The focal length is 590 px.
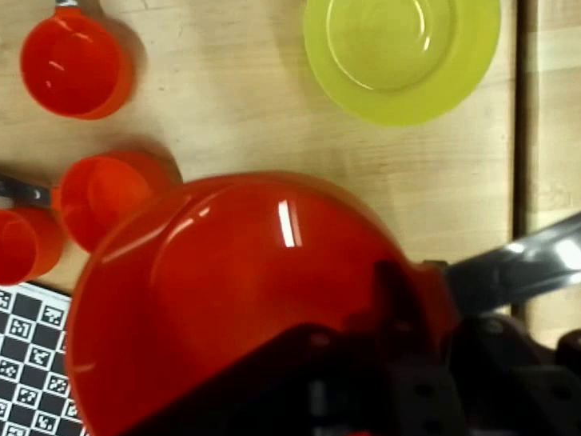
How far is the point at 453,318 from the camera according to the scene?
13.5 cm

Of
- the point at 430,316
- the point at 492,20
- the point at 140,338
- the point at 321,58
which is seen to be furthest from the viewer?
the point at 321,58

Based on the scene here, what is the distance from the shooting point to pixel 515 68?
411 mm

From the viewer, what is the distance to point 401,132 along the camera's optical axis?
420mm

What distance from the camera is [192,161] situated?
16.72 inches

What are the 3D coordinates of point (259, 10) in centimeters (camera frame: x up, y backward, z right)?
(13.6, -39.2, -2.0)

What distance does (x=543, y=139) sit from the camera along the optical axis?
1.386ft

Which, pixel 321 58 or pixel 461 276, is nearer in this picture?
pixel 461 276

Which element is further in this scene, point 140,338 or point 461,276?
point 140,338

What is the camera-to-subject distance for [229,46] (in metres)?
0.40

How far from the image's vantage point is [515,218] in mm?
450

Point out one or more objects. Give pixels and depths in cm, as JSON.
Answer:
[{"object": "orange pot", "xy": [246, 276], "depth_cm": 19.3}]

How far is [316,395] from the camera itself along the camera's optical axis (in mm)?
115

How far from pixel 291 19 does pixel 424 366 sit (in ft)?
1.09

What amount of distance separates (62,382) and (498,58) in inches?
16.40

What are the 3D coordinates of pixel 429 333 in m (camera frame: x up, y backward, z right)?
(-0.025, -0.127, 0.031)

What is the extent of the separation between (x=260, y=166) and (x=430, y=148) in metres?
0.12

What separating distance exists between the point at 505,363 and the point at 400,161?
12.95 inches
